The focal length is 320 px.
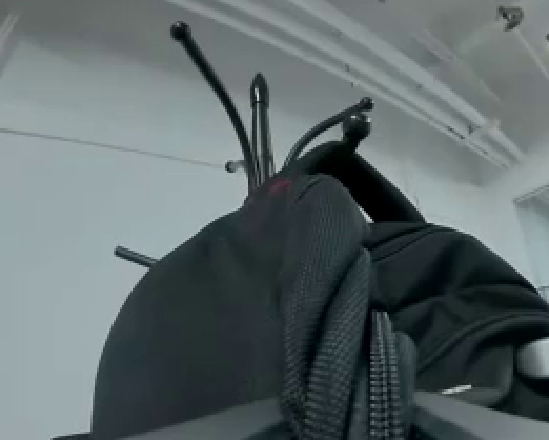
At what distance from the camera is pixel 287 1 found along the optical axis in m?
1.267

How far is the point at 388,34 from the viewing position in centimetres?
227.5

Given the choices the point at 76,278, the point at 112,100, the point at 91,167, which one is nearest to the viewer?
the point at 76,278

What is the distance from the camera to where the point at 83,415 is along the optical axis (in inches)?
34.16

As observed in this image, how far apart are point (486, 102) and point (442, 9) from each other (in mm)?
1127

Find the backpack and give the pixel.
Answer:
[354,413]

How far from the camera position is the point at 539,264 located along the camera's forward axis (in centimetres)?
238.2

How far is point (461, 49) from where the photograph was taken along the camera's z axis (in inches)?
88.60

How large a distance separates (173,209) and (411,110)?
1.608 m

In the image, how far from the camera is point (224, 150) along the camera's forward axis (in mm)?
1528

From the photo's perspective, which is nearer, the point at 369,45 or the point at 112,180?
the point at 112,180

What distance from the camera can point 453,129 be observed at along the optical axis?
209.4cm

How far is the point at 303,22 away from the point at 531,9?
6.752ft

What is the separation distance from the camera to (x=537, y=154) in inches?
92.97

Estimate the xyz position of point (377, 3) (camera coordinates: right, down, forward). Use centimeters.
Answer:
(59.1, -140.8, 174.4)

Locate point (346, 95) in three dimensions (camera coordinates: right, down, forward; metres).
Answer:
(0.498, -0.926, 2.221)

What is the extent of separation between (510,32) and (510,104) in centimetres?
88.1

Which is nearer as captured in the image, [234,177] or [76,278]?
[76,278]
